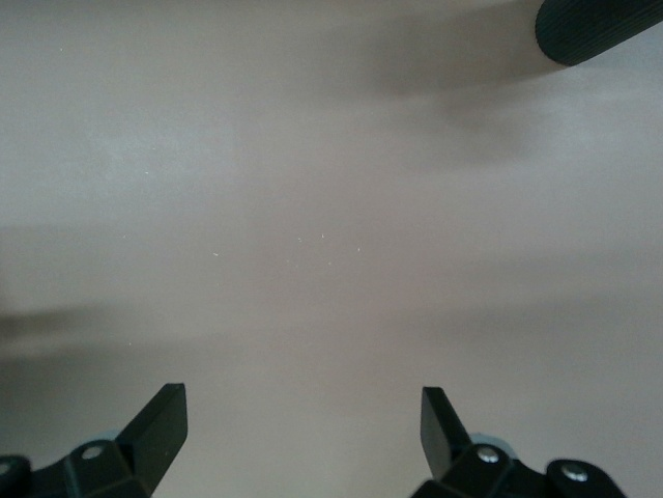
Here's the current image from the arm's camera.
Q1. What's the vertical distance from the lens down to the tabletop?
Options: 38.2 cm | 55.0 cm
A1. 55.0 cm

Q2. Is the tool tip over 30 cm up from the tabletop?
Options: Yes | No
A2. Yes

